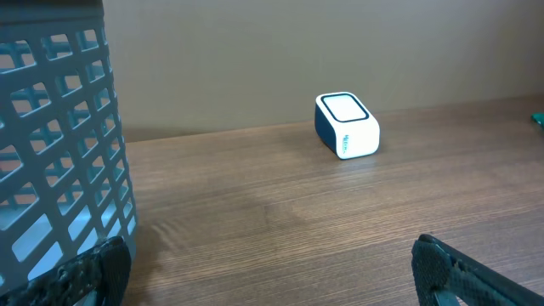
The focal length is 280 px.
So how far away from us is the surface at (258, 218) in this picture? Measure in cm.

Roughly 36.6 centimeters.

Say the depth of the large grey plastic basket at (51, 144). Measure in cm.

The camera is 16.6 centimeters from the large grey plastic basket at (51, 144).

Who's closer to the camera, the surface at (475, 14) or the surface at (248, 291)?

The surface at (248, 291) is closest.

